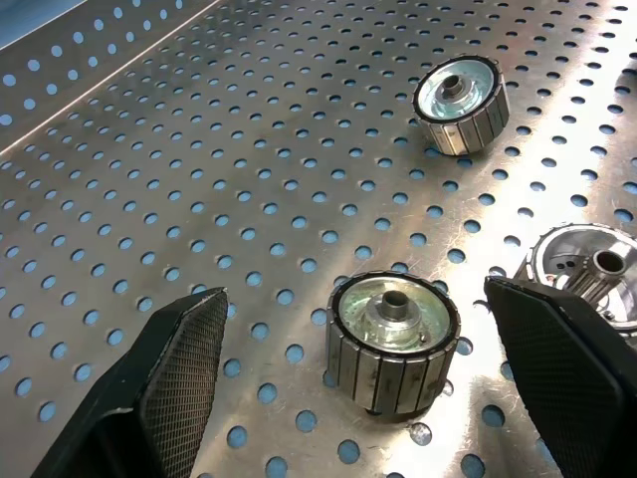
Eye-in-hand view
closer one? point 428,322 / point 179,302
point 179,302
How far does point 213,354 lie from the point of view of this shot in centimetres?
9.4 centimeters
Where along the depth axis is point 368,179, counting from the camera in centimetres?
18.6 centimeters
